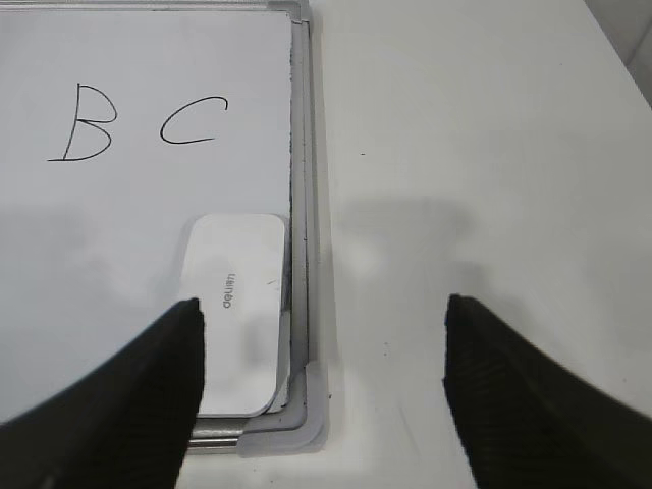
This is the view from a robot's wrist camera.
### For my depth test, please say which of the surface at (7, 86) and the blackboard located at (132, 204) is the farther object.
surface at (7, 86)

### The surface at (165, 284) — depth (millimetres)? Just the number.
340

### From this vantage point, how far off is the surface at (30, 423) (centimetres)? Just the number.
7.1

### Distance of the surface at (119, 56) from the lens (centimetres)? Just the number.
48.3

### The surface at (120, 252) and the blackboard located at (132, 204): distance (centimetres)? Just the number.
4.3

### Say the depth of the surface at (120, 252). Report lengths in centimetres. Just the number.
35.3

